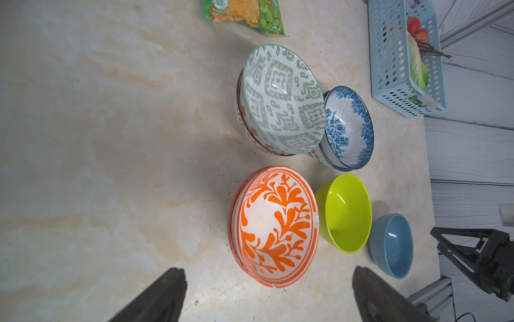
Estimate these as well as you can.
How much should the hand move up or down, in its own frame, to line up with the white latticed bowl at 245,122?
Up: 41 millimetres.
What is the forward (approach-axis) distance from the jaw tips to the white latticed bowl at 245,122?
130 millimetres.
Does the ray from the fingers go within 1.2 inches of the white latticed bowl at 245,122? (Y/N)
N
